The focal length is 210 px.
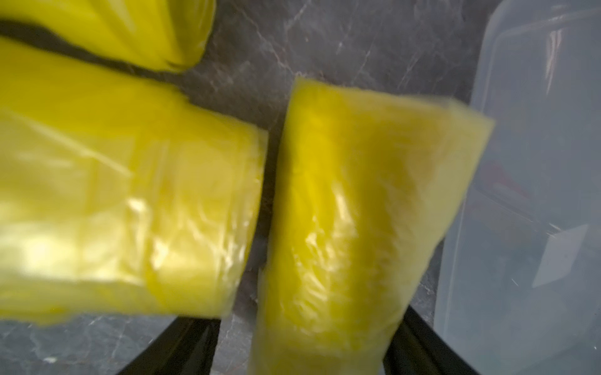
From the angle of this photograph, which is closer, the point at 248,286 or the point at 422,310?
the point at 248,286

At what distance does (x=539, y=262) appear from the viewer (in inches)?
5.70

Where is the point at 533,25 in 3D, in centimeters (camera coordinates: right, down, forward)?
(10.4, -6.4, 9.2)

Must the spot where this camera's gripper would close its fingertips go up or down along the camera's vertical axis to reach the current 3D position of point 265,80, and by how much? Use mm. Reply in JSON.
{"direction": "up", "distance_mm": 86}

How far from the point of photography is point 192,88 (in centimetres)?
7.5

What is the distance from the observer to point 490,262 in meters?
0.14

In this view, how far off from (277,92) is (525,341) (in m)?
0.27

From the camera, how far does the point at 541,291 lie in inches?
6.16

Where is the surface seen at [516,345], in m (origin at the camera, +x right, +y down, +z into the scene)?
(0.183, 0.127, 0.174)

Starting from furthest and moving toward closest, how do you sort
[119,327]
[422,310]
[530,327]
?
1. [530,327]
2. [422,310]
3. [119,327]

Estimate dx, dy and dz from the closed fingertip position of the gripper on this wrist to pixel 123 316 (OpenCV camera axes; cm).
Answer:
(-8.2, 0.9, 0.4)

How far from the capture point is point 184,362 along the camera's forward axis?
0.212 feet

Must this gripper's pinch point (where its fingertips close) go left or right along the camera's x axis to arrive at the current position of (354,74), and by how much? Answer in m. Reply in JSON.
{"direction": "right", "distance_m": 0.023}

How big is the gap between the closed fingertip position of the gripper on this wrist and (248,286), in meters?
0.03

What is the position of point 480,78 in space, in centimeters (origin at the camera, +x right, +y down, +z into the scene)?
(8.3, -4.3, 9.5)

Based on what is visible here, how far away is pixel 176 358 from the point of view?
61 mm

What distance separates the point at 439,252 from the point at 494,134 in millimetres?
65

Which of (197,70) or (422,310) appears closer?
(197,70)

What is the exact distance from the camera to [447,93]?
3.70 inches

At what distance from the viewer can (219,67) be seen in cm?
7.5

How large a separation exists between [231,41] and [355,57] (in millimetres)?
47

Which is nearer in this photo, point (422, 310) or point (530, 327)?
point (422, 310)

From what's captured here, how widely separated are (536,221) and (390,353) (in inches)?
5.21

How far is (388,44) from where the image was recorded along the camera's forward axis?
3.33 inches

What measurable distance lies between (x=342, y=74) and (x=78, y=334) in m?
0.16

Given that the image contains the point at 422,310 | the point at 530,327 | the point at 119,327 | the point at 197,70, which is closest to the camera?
the point at 197,70

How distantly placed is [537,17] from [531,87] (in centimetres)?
2.8
